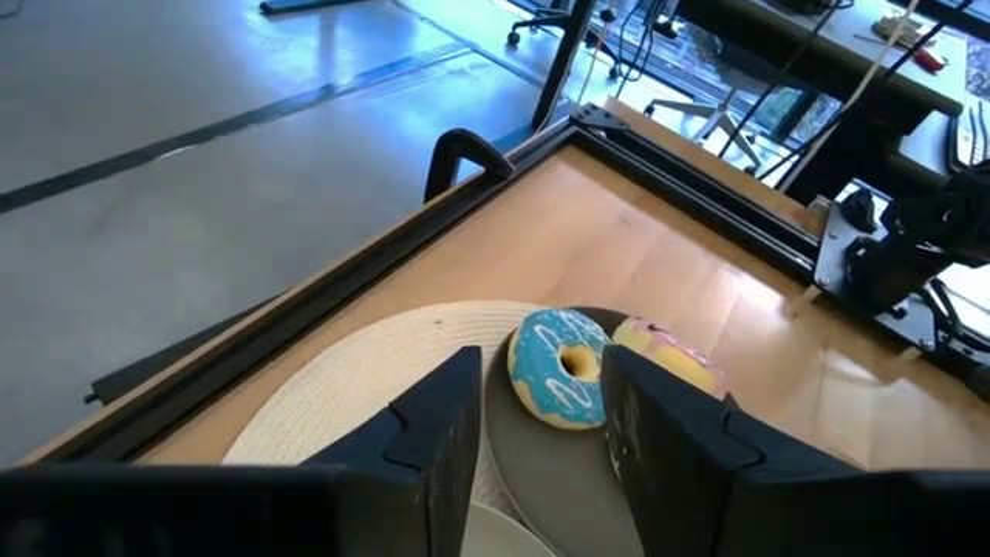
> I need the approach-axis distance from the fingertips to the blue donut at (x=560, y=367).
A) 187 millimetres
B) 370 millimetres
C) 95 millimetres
A) 187 millimetres
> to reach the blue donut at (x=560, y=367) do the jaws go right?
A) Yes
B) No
A) Yes
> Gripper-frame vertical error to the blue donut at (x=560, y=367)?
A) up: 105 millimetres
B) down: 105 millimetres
B) down: 105 millimetres
